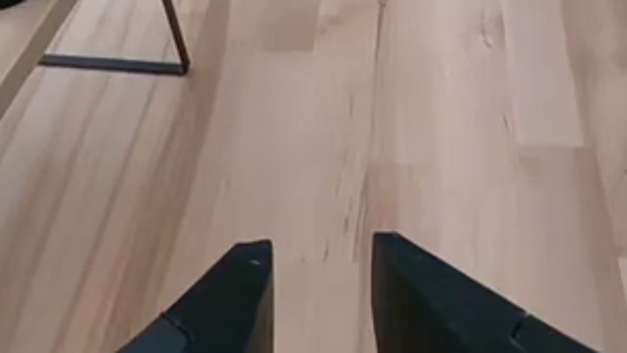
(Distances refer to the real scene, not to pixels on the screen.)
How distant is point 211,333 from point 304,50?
17.57 inches

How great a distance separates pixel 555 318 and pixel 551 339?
0.313m

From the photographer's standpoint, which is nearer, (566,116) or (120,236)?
(120,236)

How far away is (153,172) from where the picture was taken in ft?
1.445

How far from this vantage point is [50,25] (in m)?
0.319

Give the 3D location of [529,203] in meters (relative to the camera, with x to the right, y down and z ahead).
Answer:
(0.127, 0.016, 0.407)

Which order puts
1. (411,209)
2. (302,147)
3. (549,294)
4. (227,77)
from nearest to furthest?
(549,294), (411,209), (302,147), (227,77)

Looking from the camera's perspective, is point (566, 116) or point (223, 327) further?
point (566, 116)

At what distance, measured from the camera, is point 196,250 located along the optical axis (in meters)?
0.402

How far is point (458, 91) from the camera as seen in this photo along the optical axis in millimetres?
466

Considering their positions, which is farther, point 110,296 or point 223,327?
point 110,296

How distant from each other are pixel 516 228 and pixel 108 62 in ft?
1.055

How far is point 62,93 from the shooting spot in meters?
0.494

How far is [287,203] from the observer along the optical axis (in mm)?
419

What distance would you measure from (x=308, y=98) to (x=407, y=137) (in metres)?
0.077

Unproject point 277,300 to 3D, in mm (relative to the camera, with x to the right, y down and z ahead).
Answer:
(-21, 69, 379)

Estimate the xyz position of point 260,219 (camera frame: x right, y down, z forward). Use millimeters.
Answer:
(-33, 26, 413)

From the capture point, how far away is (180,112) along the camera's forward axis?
47.2 centimetres

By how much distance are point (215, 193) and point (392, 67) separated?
0.160 m

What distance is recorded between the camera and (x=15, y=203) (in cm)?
43.2

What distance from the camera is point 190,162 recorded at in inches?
17.51

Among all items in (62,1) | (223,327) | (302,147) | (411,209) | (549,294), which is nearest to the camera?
(223,327)

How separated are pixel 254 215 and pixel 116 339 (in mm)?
109
